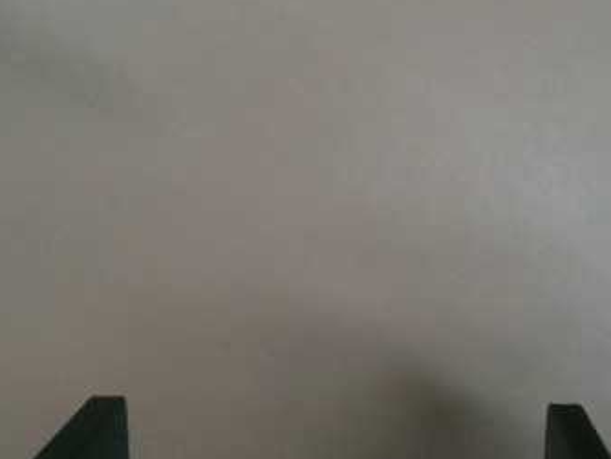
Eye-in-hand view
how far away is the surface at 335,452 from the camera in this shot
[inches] about 18.8 in
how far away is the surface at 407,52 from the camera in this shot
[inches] about 16.4 in
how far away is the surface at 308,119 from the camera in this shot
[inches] about 16.7 in
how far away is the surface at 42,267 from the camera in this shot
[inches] about 17.3 in
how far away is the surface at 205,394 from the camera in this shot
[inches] about 18.2 in
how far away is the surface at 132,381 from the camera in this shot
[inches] about 18.1 in
